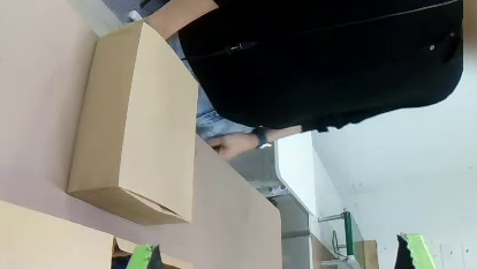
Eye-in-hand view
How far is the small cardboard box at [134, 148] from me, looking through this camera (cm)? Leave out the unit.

48.9

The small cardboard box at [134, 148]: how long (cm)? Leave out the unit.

27.4

